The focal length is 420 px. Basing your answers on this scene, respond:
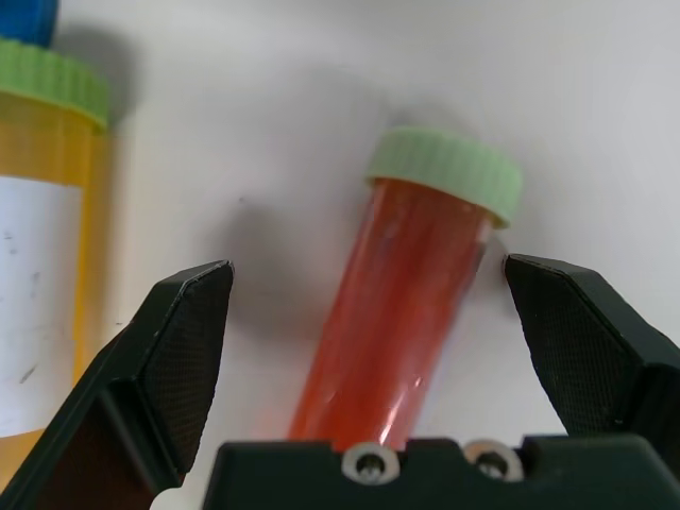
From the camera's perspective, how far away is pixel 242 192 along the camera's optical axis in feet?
0.376

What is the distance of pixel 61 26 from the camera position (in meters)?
0.112

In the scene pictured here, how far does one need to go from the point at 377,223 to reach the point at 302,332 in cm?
3.9

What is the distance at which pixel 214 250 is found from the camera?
0.114 meters

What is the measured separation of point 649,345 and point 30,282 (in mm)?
121

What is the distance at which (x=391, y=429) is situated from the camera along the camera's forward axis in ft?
0.316

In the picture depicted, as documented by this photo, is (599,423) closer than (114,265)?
Yes

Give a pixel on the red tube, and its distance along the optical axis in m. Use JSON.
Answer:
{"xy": [409, 308], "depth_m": 0.090}

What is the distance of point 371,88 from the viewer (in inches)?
4.44

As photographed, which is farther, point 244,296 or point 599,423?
point 244,296

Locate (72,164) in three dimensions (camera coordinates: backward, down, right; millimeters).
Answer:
(-100, -22, -64)

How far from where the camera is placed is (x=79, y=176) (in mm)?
102

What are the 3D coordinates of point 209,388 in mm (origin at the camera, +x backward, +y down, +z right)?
(-84, 27, -26)

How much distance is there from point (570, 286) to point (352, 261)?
0.044 metres

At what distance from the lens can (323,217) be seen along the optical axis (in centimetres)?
11.4

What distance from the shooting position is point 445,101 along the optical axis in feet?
0.366

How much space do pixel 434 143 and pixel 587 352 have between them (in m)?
0.051
